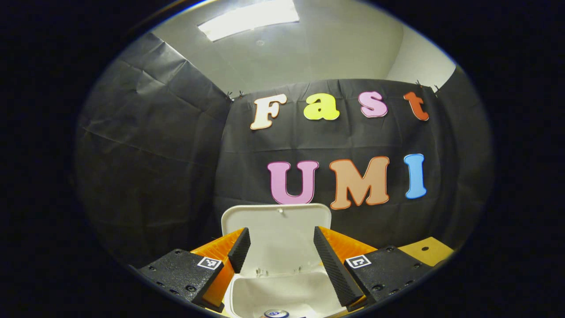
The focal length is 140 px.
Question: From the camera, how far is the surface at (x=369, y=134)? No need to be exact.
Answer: 64 centimetres

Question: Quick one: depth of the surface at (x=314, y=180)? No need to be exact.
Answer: 70 centimetres

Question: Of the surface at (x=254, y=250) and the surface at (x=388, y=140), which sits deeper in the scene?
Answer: the surface at (x=388, y=140)

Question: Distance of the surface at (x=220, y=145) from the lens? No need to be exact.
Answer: 90 centimetres

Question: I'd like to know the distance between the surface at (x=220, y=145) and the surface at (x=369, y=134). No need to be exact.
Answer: 94 centimetres

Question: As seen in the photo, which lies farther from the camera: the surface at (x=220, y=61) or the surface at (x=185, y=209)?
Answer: the surface at (x=220, y=61)

